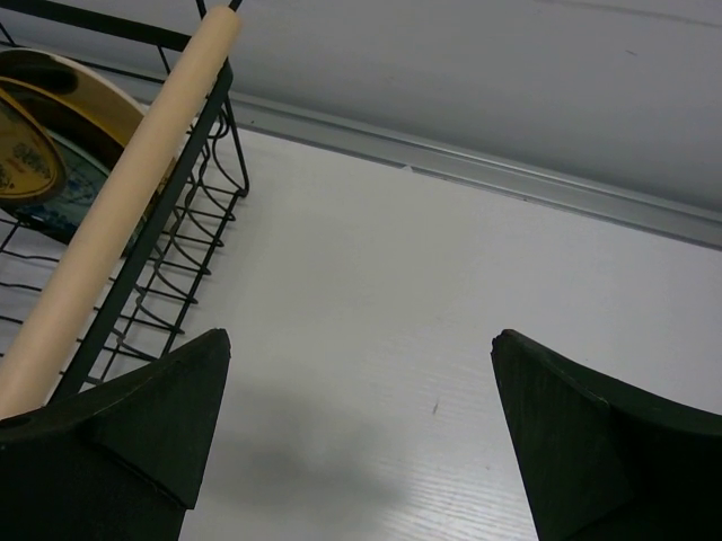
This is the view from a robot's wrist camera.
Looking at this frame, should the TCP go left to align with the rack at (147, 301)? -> yes
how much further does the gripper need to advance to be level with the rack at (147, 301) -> 14.7 cm
